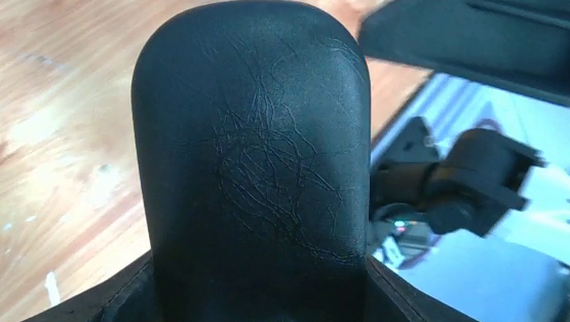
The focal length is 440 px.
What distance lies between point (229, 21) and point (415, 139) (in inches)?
18.04

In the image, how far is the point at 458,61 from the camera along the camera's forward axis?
159 mm

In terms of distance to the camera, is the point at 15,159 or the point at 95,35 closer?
the point at 15,159

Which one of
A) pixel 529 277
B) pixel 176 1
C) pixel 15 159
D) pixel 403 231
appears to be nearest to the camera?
pixel 15 159

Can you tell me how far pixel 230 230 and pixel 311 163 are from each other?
0.03 meters

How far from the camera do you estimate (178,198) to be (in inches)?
4.22

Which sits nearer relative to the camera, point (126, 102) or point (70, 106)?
point (70, 106)

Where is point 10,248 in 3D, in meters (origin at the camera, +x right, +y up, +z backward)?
(-0.180, -0.057, -0.277)

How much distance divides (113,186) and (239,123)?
24.7 centimetres

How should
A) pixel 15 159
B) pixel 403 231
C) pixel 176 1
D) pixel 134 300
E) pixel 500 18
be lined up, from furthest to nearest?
pixel 403 231
pixel 176 1
pixel 15 159
pixel 500 18
pixel 134 300

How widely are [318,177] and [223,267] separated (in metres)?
0.03

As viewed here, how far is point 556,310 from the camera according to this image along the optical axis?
0.77 m

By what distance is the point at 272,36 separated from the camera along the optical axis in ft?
0.34

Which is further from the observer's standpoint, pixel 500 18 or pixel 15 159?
pixel 15 159

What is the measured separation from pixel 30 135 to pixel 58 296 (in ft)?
0.37

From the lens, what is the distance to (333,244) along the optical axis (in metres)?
0.11

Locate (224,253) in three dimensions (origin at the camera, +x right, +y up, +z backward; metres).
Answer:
(-0.015, -0.023, -0.109)

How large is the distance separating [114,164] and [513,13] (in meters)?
0.27

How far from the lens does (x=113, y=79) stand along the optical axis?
323 millimetres

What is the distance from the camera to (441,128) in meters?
0.57

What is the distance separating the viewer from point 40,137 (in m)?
0.29

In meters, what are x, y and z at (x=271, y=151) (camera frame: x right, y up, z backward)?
(-0.003, 0.002, -0.105)

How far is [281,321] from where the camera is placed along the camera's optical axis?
115mm
